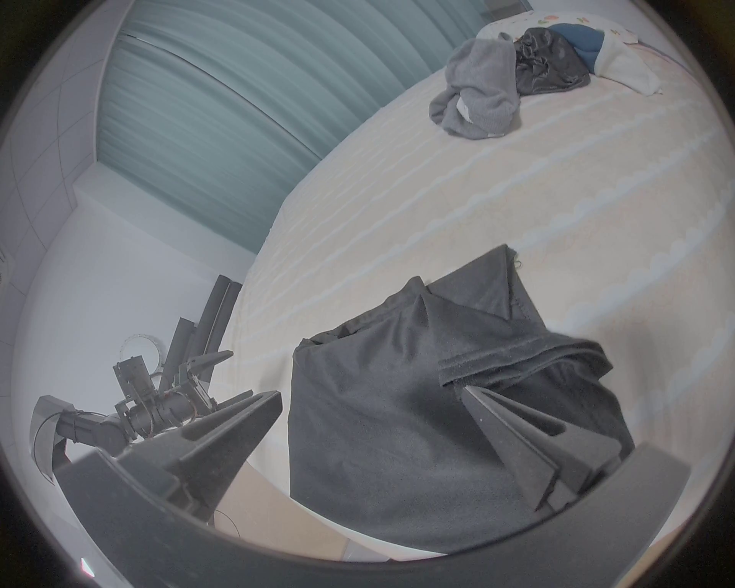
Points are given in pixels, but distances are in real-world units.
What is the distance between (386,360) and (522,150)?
28.9 centimetres

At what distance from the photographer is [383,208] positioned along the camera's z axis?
31.2 centimetres

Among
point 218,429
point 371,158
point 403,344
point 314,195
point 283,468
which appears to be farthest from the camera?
point 314,195

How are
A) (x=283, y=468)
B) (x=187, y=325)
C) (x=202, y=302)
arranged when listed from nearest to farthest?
(x=283, y=468) < (x=187, y=325) < (x=202, y=302)

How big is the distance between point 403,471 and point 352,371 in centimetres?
10.0

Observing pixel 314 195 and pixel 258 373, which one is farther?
pixel 314 195

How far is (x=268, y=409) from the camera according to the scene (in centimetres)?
7.6

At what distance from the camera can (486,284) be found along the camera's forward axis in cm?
14.1

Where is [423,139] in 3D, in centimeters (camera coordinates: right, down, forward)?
(11.3, -31.4, 33.1)

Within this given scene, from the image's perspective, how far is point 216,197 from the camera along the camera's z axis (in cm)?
159.0

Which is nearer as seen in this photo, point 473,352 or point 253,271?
point 473,352

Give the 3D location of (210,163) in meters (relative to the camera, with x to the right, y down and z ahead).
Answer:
(-1.393, -1.159, 1.263)

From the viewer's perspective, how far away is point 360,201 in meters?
0.385

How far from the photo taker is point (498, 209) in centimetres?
16.7

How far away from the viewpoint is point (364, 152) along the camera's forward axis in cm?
54.4

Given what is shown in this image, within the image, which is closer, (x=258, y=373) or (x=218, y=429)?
(x=218, y=429)

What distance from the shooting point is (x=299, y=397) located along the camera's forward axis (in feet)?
0.749

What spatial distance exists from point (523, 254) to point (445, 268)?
0.238 ft

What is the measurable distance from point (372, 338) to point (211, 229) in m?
2.737

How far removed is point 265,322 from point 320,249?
0.239 m

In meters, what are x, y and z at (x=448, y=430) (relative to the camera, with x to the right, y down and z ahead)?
(0.055, 0.092, 0.113)

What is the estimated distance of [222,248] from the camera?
2088 mm

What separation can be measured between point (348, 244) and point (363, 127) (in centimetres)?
89.9
